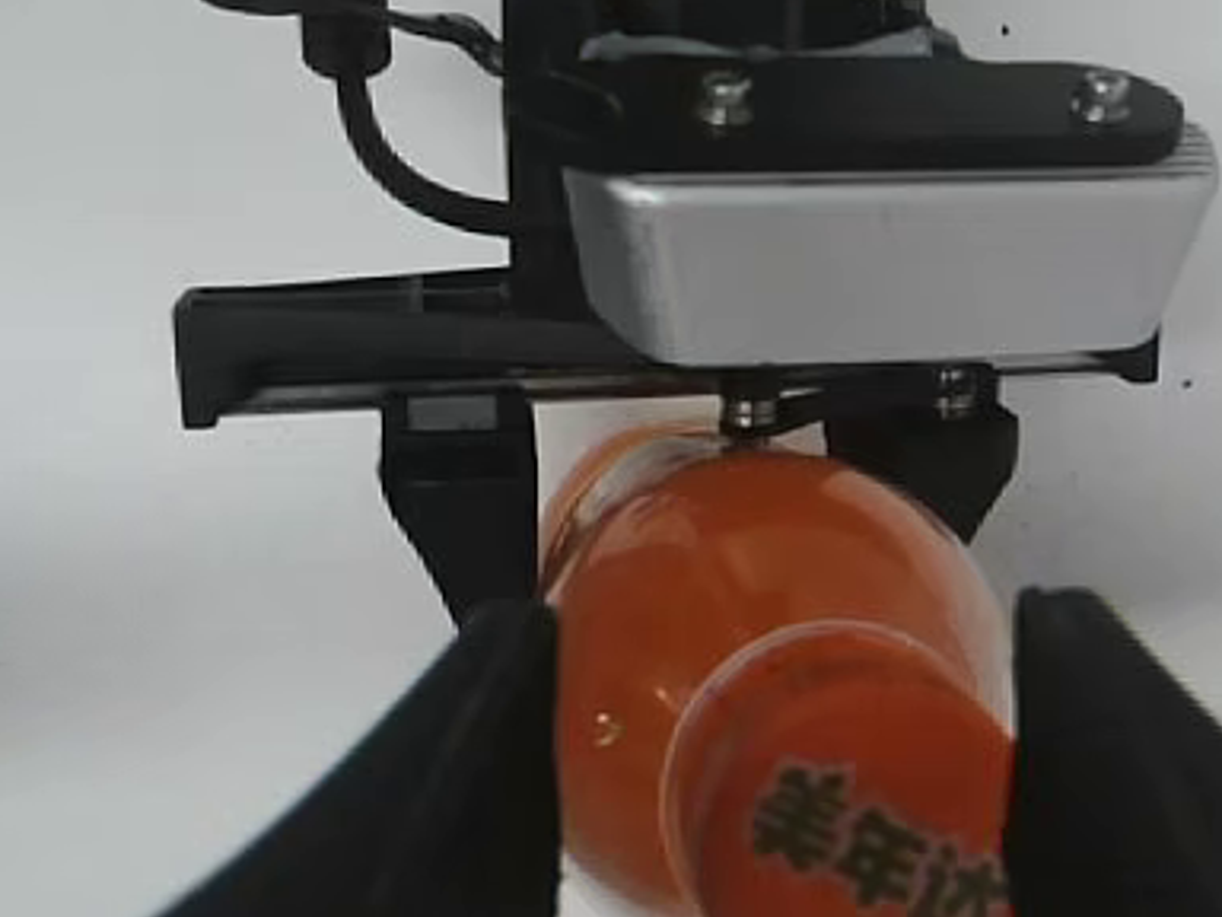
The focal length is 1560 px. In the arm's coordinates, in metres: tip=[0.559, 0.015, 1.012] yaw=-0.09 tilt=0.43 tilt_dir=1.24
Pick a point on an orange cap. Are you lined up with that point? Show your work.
Orange cap: pixel (838, 772)
Going straight down, the gripper lands at: (790, 706)
Offset right in the picture ≈ 0.003 m
Offset up in the picture ≈ -0.005 m
Picture right, in the arm's axes = (cos(yaw), sin(yaw)) = (cos(-0.09), sin(-0.09)) = (0.996, -0.090)
Picture up, in the arm's axes = (-sin(yaw), cos(yaw)) = (0.090, 0.996)
Move = offset right × picture right + offset up × picture up = 0.003 × (0.996, -0.090) + (-0.005) × (0.090, 0.996) = (0.003, -0.005) m
Target = tip + move = (0.559, 0.015) + (0.003, -0.005) = (0.562, 0.010) m
Distance to move = √(0.003² + (-0.005)²) = 0.006 m
Lined up (within 0.02 m)? 0.006 < 0.02, so yes
